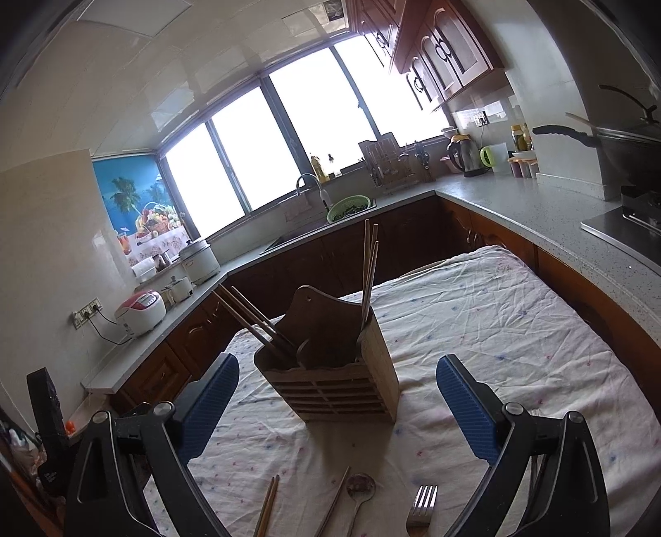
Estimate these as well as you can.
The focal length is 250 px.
Is the distance from the camera to the spot at pixel (247, 189) greater than the distance to the spoon at (360, 490)? Reply YES or NO.
Answer:
YES
Which one is closer to the lens, the wooden holder at (331, 368) or the spot at pixel (328, 281), in this image?
Answer:
Pretty sure it's the wooden holder at (331, 368).
am i right that the spot at pixel (492, 152) is further from camera than the spot at pixel (257, 124)
Reply YES or NO.
Answer:
NO
How much distance separates the camera from the spot at pixel (205, 319) in feet?
Answer:
Somewhere near 4.4ft.
Is the spot at pixel (493, 121) set back farther from the camera than the spot at pixel (167, 185)? Reply YES or NO.
Answer:
NO
What is the direct line distance between the spoon at (360, 490) and the wooden holder at (331, 368) in feet?
Answer:
I get 0.5ft.
